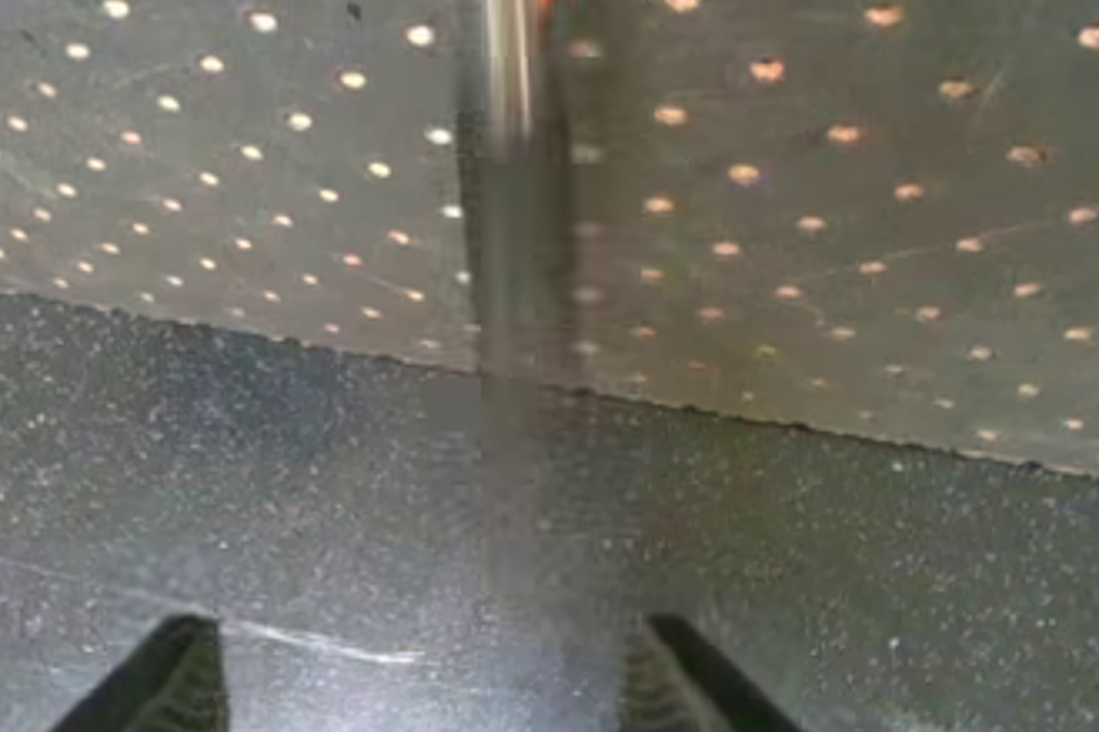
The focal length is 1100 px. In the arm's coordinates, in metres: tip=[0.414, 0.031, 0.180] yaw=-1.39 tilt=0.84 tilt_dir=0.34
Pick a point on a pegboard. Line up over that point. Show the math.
Pegboard: at (1023, 38)
Spot straight below the gripper: (550, 661)
Gap right in the picture ≈ 0.071 m
Gap up in the picture ≈ 0.075 m
Picture right, in the arm's axes = (cos(yaw), sin(yaw)) = (cos(-1.39), sin(-1.39)) = (0.180, -0.984)
Picture up, in the arm's axes = (-sin(yaw), cos(yaw)) = (0.984, 0.180)
Move = gap right × picture right + gap up × picture up = 0.071 × (0.180, -0.984) + 0.075 × (0.984, 0.180) = (0.087, -0.056) m
New position = tip + move = (0.414, 0.031) + (0.087, -0.056) = (0.501, -0.025) m
Length of the move = √(0.087² + (-0.056)²) = 0.103 m
Lined up to begin with (within 0.02 m)? 0.103 ≥ 0.02, so no
